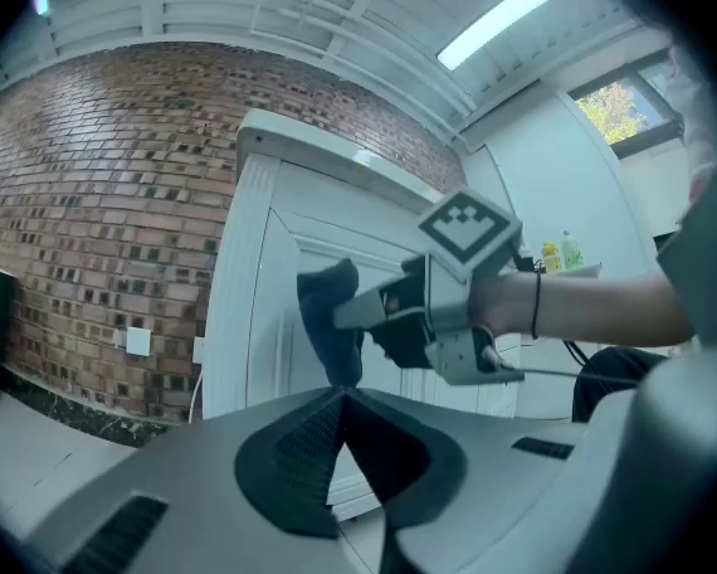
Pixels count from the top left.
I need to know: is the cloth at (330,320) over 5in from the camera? yes
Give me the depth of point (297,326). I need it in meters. Maybe 0.237m.
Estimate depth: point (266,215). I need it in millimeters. Close to 236mm.
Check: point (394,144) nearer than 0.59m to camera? no
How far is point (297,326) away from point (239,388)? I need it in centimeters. About 10.5cm, straight-line.
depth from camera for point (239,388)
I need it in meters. Its depth is about 0.182m.
